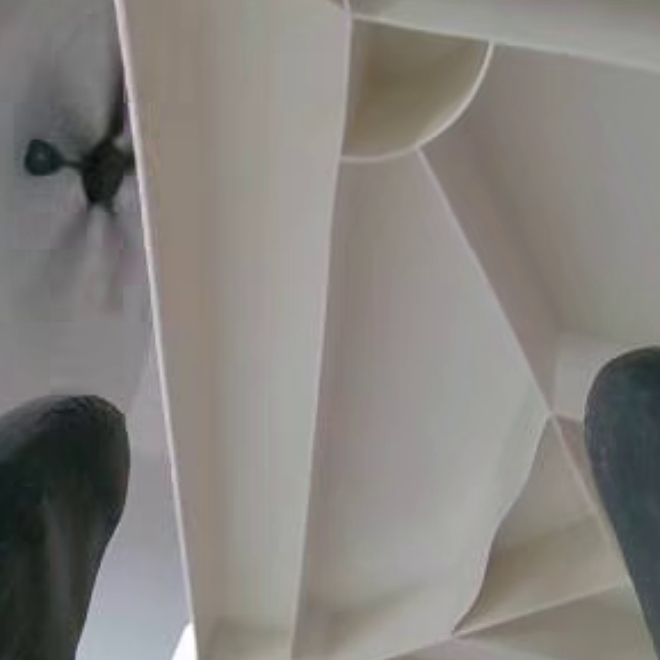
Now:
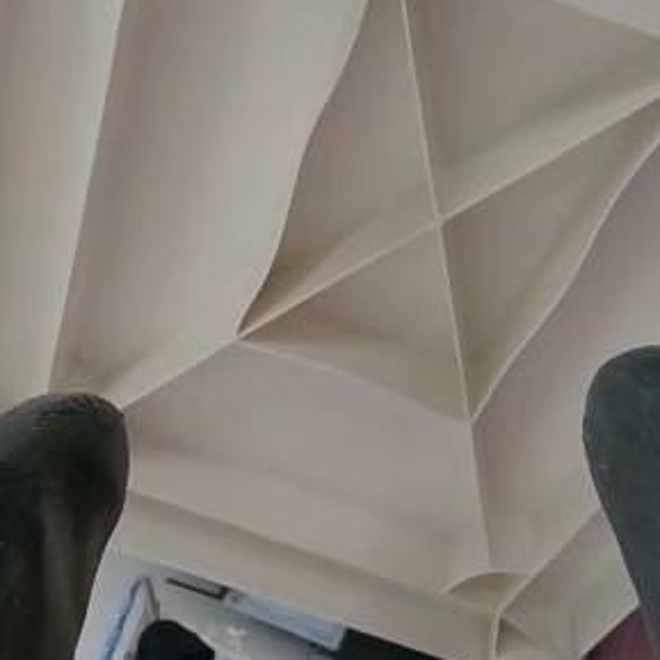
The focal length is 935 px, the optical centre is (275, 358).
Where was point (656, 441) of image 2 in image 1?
on the gripper
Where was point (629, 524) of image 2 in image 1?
on the gripper
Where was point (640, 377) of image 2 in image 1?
on the gripper
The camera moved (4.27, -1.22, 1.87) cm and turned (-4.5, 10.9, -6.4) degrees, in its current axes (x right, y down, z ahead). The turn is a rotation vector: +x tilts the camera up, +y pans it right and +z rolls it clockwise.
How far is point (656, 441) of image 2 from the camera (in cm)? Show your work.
In image 1: it moves with the camera, so can't triangulate
Estimated depth ≈ 8.5 cm
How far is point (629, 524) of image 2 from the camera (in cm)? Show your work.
In image 1: it moves with the camera, so can't triangulate
Estimated depth ≈ 9.1 cm
